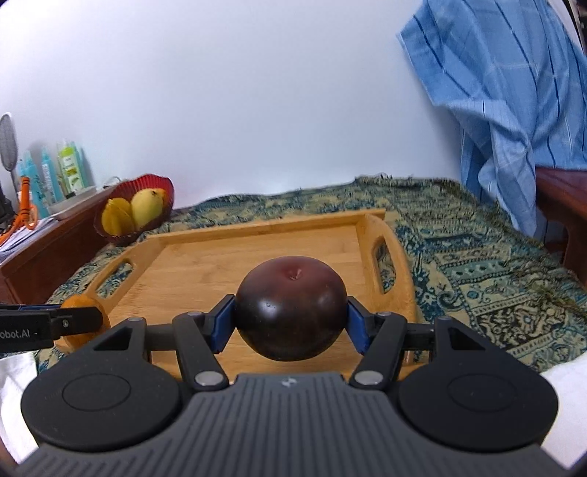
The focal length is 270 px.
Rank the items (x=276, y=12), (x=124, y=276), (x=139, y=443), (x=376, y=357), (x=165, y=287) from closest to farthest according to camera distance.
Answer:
(x=139, y=443)
(x=376, y=357)
(x=165, y=287)
(x=124, y=276)
(x=276, y=12)

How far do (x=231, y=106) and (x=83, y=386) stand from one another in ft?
2.40

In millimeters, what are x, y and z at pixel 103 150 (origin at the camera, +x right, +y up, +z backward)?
(-635, 284, -738)

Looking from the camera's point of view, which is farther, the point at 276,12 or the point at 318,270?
the point at 276,12

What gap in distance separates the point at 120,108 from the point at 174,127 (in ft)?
0.73

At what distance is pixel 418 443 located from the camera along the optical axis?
3.4 cm

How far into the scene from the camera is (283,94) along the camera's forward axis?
638 mm

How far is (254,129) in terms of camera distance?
0.68 metres

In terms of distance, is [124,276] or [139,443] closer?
[139,443]

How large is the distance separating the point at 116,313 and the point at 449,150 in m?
0.83

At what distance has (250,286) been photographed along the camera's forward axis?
127 millimetres

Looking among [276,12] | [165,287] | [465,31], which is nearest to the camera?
[165,287]

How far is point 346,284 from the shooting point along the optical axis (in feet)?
0.85

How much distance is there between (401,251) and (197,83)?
68.8 cm

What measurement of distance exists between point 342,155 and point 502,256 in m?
0.51

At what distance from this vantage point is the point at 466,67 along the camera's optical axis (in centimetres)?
47.7

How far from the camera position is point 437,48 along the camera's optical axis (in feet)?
1.64

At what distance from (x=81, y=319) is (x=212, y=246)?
0.851 feet

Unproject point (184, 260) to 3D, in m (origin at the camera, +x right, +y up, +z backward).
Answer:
(-0.150, -0.037, -0.367)

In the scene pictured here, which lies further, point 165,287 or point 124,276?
point 124,276

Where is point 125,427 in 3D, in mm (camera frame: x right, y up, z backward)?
(-32, -37, -35)

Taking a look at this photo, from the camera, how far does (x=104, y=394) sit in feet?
0.14

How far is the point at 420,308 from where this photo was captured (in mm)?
220
